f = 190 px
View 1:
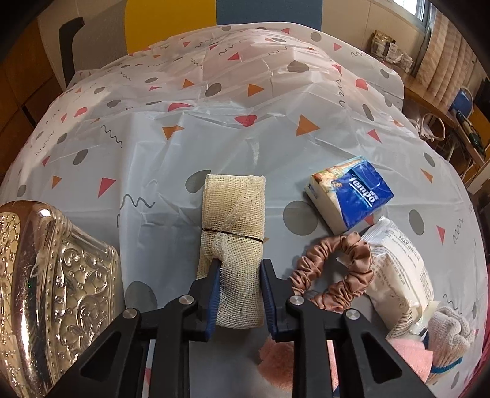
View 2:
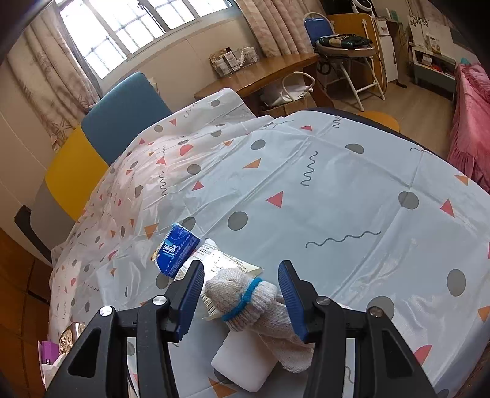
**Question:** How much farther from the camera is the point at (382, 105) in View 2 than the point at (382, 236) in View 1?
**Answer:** 32.6 in

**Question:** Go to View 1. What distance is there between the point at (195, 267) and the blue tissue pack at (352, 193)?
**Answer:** around 5.3 in

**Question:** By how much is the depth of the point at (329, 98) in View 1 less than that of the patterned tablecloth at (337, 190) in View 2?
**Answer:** 1.7 in

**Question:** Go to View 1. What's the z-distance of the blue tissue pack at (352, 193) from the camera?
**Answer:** around 5.1 in

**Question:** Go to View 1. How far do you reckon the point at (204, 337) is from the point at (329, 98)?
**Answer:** around 9.9 in

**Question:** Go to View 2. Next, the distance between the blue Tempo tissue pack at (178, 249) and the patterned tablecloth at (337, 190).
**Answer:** around 9.1 in

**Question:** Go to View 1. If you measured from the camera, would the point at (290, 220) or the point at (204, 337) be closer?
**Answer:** the point at (204, 337)

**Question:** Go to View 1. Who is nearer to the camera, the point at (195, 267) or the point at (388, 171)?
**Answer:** the point at (195, 267)

